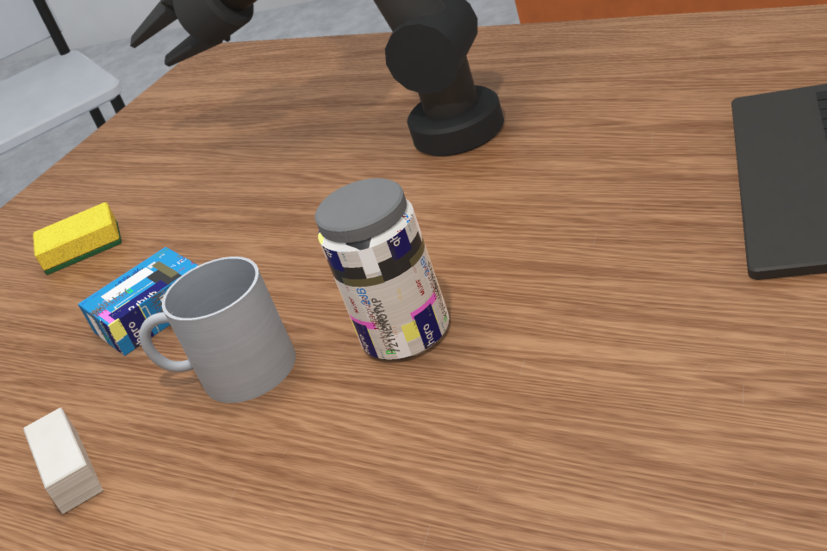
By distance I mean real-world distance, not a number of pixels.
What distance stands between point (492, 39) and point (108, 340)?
67.0 centimetres

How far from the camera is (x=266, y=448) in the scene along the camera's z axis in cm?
88.1

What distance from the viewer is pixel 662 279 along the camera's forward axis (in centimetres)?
91.5

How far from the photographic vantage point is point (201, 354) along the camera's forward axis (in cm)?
91.5

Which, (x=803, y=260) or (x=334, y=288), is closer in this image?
(x=803, y=260)

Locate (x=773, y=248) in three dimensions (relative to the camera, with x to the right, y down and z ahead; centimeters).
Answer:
(30.1, -2.3, 88.7)

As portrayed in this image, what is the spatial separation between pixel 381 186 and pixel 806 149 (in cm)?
41.0

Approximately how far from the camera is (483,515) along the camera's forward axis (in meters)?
0.757

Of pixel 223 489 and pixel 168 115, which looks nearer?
pixel 223 489

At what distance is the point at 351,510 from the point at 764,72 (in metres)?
0.683

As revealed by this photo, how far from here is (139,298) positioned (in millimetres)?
1058

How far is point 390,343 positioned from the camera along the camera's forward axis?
910mm

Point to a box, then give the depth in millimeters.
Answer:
[133,300], 1058 millimeters

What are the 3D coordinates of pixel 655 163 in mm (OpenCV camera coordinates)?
(243, -113, 1068)

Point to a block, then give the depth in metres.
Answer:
(62,461), 0.889 metres

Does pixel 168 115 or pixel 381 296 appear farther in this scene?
pixel 168 115

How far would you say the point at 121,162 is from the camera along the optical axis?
1.446 m

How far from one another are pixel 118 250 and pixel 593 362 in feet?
2.073

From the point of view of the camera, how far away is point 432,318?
0.913 meters
